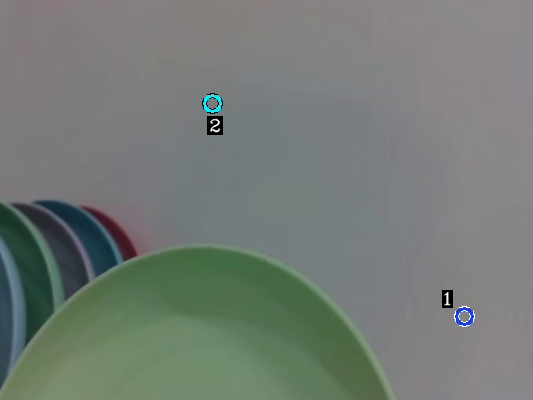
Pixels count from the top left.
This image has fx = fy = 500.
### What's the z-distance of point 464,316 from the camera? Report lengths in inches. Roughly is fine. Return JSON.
{"answer_in": 14}

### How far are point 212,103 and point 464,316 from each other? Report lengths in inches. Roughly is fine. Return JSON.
{"answer_in": 11}

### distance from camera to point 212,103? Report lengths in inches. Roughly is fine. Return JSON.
{"answer_in": 18}

